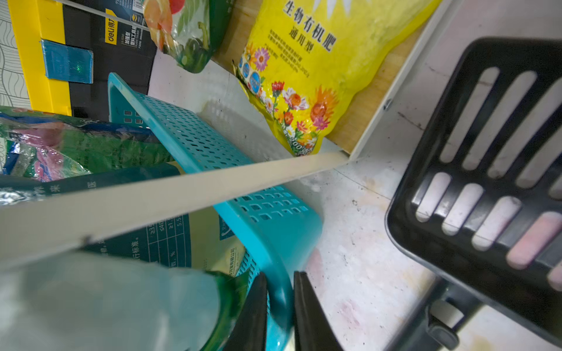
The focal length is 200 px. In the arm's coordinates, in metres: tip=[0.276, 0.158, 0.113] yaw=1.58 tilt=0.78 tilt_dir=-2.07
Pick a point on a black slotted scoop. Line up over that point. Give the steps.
Black slotted scoop: at (498, 268)
Where the gripper would land: (356, 223)
Gap right in the picture ~ 0.084 m
Gap up in the picture ~ -0.004 m
Picture right, in the arm's axes = (cos(yaw), sin(yaw)) = (cos(1.58), sin(1.58)) = (-0.009, 1.000)
Picture up, in the arm's axes = (-sin(yaw), cos(yaw)) = (-1.000, -0.009)
Move = gap right * picture right + gap up * picture up = 0.084 * (-0.009, 1.000) + (-0.004) * (-1.000, -0.009) = (0.003, 0.084) m
Target = tip + move = (0.276, 0.158) + (0.003, 0.084) = (0.279, 0.242) m
Distance to move = sqrt(0.003**2 + 0.084**2) = 0.084 m
Lined up to begin with (within 0.02 m)? 0.084 >= 0.02, so no
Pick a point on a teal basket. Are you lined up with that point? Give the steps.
Teal basket: at (274, 223)
Where the gripper would land: (356, 223)
Gap right in the picture ~ -0.035 m
Gap up in the picture ~ 0.010 m
Picture right, in the arm's axes = (cos(yaw), sin(yaw)) = (cos(1.58), sin(1.58)) = (-0.009, 1.000)
Picture up, in the arm's axes = (-sin(yaw), cos(yaw)) = (-1.000, -0.009)
Move = gap right * picture right + gap up * picture up = -0.035 * (-0.009, 1.000) + 0.010 * (-1.000, -0.009) = (-0.010, -0.035) m
Target = tip + move = (0.276, 0.158) + (-0.010, -0.035) = (0.266, 0.123) m
Distance to move = sqrt((-0.010)**2 + (-0.035)**2) = 0.036 m
Lined up (within 0.02 m)? 0.036 >= 0.02, so no
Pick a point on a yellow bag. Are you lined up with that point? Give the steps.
Yellow bag: at (319, 46)
Where the gripper would land: (356, 223)
Gap right in the picture ~ -0.005 m
Gap up in the picture ~ 0.116 m
Picture right, in the arm's axes = (cos(yaw), sin(yaw)) = (cos(1.58), sin(1.58)) = (-0.009, 1.000)
Picture up, in the arm's axes = (-sin(yaw), cos(yaw)) = (-1.000, -0.009)
Move = gap right * picture right + gap up * picture up = -0.005 * (-0.009, 1.000) + 0.116 * (-1.000, -0.009) = (-0.116, -0.006) m
Target = tip + move = (0.276, 0.158) + (-0.116, -0.006) = (0.160, 0.152) m
Distance to move = sqrt((-0.116)**2 + (-0.006)**2) = 0.116 m
Lined up (within 0.02 m)? 0.116 >= 0.02, so no
